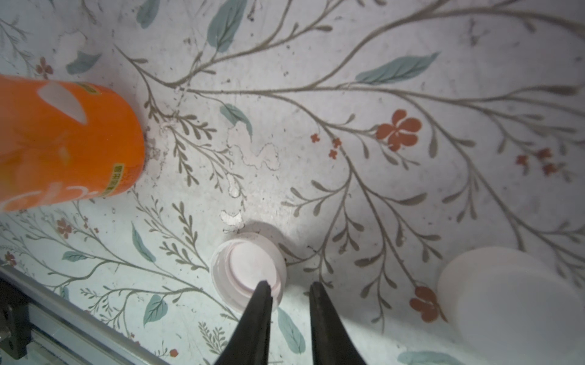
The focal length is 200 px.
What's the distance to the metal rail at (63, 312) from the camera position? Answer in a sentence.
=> It's 17.5 centimeters away.
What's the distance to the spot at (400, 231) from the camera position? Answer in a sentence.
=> It's 9.0 centimeters away.
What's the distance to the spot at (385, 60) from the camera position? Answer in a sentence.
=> It's 8.0 centimeters away.
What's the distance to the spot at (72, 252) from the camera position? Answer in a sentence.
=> It's 15.8 centimeters away.
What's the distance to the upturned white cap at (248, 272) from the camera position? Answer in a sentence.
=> It's 11.4 centimeters away.
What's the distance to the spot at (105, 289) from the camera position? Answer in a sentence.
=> It's 15.5 centimeters away.
